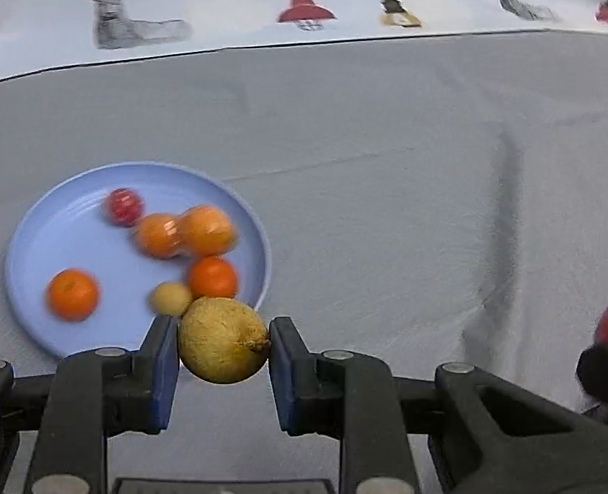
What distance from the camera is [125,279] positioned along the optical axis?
1.339ft

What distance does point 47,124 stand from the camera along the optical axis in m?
0.510

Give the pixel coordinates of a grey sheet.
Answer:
(466, 182)

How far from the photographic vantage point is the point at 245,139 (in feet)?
1.757

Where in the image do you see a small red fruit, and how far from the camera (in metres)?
(124, 207), 0.430 metres

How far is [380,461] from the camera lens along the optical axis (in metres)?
0.072

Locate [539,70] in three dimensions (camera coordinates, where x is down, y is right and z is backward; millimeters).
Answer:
(-237, 338, -701)

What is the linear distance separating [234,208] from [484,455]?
39.2cm

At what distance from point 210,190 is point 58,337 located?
0.579 ft

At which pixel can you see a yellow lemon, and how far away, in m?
[223, 350], 0.133 m

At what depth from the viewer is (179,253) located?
1.384 feet

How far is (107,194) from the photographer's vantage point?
44.8cm

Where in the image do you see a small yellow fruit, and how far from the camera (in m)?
(171, 297), 0.386 m

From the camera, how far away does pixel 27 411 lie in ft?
0.291

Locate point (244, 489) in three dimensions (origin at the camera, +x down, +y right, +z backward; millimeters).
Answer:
(30, -7, -64)

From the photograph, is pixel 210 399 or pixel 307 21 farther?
pixel 307 21

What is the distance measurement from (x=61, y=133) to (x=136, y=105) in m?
0.085

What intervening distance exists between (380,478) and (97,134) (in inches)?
20.18

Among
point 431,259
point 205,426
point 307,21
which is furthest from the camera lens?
point 307,21

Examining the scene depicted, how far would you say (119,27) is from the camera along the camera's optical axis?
24.71 inches

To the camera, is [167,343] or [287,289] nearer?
[167,343]

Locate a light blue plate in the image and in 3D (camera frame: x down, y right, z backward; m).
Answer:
(41, 248), at (0.004, -0.206, -0.403)
